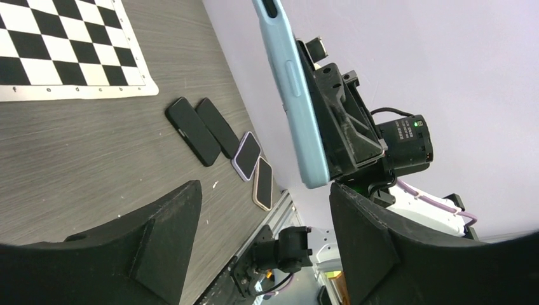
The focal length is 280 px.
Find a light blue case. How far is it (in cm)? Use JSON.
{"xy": [279, 41], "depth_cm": 13.5}
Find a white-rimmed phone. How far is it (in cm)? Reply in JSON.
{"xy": [246, 158], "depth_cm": 73.7}
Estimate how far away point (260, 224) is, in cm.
72.1
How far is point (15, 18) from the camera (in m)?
0.354
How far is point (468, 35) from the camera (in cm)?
63.8
